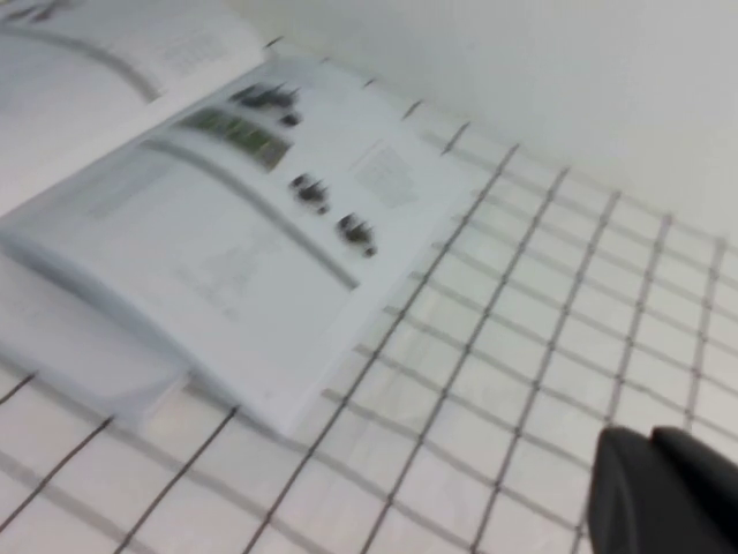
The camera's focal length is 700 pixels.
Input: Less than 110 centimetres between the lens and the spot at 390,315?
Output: yes
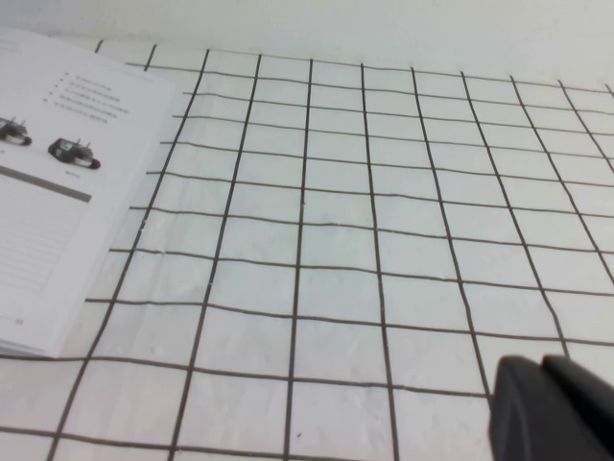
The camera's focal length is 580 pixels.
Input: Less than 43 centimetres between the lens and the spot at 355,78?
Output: no
